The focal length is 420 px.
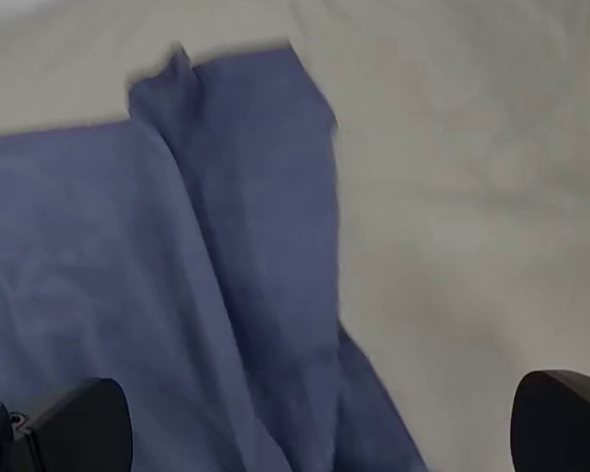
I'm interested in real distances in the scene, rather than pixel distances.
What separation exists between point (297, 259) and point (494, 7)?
41.2cm

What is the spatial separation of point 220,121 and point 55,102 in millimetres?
273

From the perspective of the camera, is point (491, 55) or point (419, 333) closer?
point (419, 333)

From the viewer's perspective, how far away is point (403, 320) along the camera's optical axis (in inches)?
9.84

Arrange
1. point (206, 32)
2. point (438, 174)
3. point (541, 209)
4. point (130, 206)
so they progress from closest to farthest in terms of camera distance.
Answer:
1. point (541, 209)
2. point (438, 174)
3. point (130, 206)
4. point (206, 32)

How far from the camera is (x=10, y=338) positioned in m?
0.26

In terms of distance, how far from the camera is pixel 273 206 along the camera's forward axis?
1.036 feet

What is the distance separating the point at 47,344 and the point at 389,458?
0.23 metres

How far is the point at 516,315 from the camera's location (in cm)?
23.5

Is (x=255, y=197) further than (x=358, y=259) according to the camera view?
Yes

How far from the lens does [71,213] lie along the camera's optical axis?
0.35 m

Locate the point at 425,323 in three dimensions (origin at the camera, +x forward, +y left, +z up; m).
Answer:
(0.246, -0.078, -0.054)

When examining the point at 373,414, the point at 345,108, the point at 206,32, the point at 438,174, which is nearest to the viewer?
the point at 373,414

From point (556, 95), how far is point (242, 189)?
29.9cm

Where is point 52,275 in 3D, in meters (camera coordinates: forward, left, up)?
(0.306, 0.193, -0.036)

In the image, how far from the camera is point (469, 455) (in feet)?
0.65

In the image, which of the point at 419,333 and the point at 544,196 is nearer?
the point at 419,333

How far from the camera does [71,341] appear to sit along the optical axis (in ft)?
0.85

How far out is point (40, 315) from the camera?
0.27m

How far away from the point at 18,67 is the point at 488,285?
76.4cm

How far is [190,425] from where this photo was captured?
0.22m

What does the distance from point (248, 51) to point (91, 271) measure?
0.923ft

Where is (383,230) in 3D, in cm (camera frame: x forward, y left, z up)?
(28.9, -6.1, 0.3)
